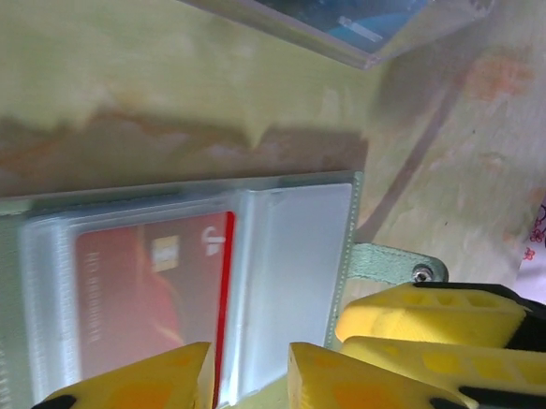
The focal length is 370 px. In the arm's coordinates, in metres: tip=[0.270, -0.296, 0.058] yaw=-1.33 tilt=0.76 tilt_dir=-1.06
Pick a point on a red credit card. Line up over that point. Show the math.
Red credit card: pixel (149, 287)
Going straight down, the gripper lands at: (179, 288)
Offset right in the image ≈ -0.010 m
Offset up in the image ≈ 0.004 m
Image right, in the arm's axes = (cos(yaw), sin(yaw)) = (cos(-1.33), sin(-1.33)) = (0.238, -0.971)
Image up, in the arm's axes = (-sin(yaw), cos(yaw)) = (0.971, 0.238)
Move = offset right * image right + offset up * image up = -0.010 * (0.238, -0.971) + 0.004 * (0.971, 0.238) = (0.002, 0.011) m
Target = tip + move = (0.270, -0.296) + (0.002, 0.011) = (0.272, -0.285) m
Distance to move = sqrt(0.002^2 + 0.011^2) = 0.011 m
Lined up to begin with (within 0.02 m)? 0.011 < 0.02, so yes
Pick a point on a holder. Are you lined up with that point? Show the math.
Holder: pixel (354, 19)
Going straight down, the gripper lands at: (179, 288)
Offset right in the image ≈ 0.070 m
Offset up in the image ≈ 0.086 m
Image right, in the arm's axes = (cos(yaw), sin(yaw)) = (cos(-1.33), sin(-1.33)) = (0.238, -0.971)
Image up, in the arm's axes = (-sin(yaw), cos(yaw)) = (0.971, 0.238)
Move = offset right * image right + offset up * image up = 0.070 * (0.238, -0.971) + 0.086 * (0.971, 0.238) = (0.100, -0.048) m
Target = tip + move = (0.270, -0.296) + (0.100, -0.048) = (0.370, -0.344) m
Distance to move = sqrt(0.100^2 + (-0.048)^2) = 0.111 m
Lined up (within 0.02 m)? 0.111 >= 0.02, so no
